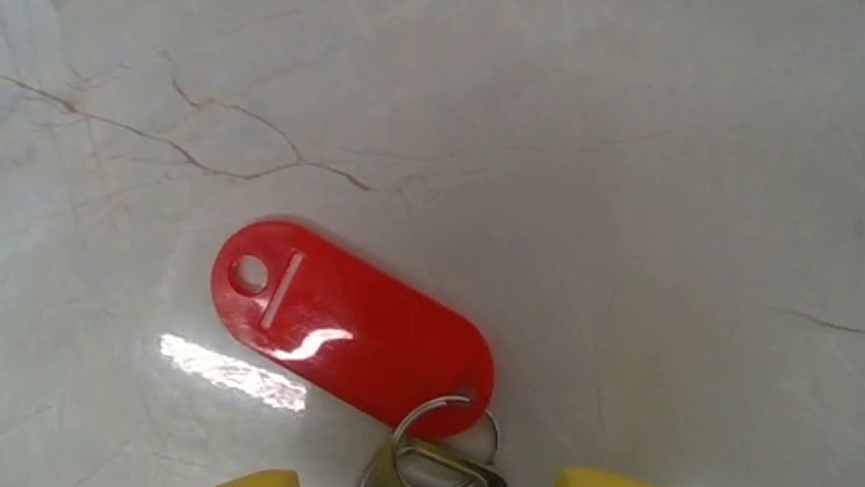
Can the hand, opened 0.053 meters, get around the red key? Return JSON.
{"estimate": true}
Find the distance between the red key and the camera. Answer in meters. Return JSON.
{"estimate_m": 0.112}
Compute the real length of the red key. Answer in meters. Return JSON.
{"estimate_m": 0.049}
